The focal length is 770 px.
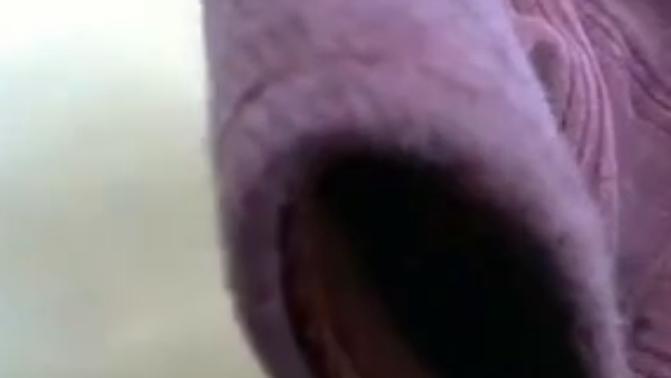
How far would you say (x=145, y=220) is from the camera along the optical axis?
18.8 cm

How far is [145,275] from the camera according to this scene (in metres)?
0.18

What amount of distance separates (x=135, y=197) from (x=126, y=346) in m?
0.04

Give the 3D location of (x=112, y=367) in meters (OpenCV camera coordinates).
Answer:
(-0.050, 0.041, 0.175)

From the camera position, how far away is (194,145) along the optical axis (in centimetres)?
20.0

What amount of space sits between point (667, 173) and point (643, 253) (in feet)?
0.06

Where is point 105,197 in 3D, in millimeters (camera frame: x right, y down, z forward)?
(-54, 2, 184)

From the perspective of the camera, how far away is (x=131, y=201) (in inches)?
7.37

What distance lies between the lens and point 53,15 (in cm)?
18.9

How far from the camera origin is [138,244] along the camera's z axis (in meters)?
0.18

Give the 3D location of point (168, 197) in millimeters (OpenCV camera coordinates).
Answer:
(-41, 2, 193)

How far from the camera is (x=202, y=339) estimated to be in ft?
0.61

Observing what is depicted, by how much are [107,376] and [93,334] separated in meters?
0.01

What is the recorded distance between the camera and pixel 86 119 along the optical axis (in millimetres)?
187

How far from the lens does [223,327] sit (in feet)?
0.63
